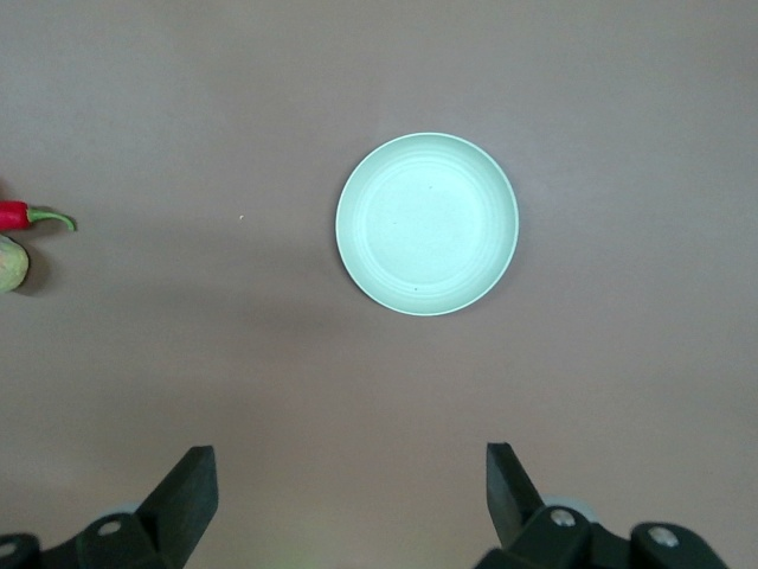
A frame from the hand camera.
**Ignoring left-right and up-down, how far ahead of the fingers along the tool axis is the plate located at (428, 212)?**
about 431 mm

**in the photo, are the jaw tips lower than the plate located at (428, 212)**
yes

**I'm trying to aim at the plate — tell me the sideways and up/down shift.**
right 73 mm, up 104 mm

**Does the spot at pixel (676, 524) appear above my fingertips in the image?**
no

